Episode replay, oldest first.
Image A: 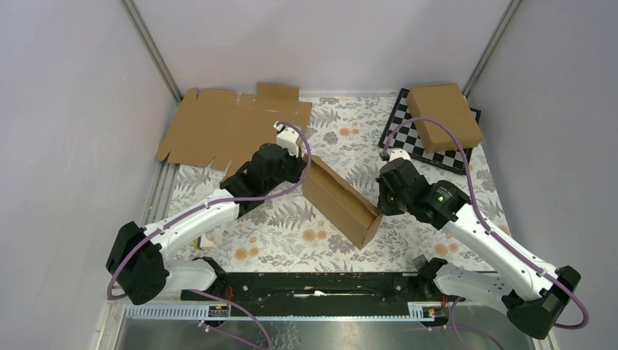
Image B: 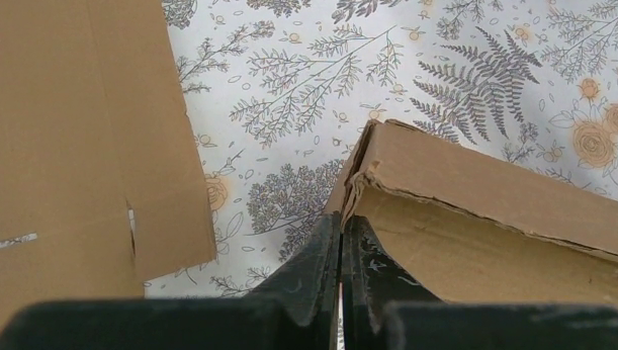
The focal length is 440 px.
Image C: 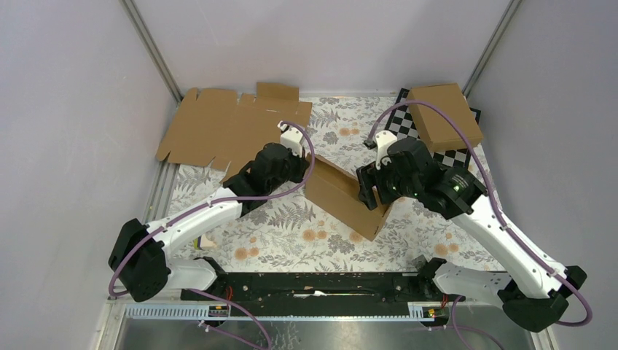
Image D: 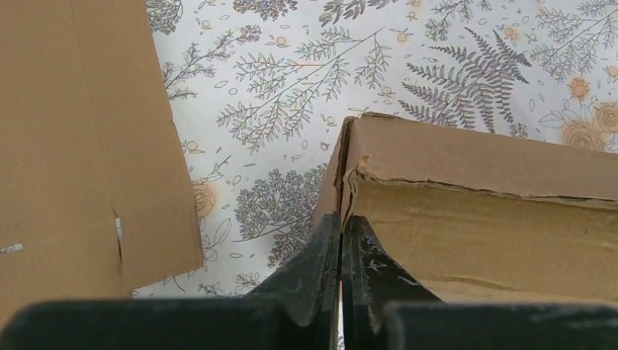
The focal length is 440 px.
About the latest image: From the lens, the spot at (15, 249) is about 0.317 m away.
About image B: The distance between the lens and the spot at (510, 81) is 0.376 m.
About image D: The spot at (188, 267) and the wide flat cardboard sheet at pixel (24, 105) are 0.180 m apart.
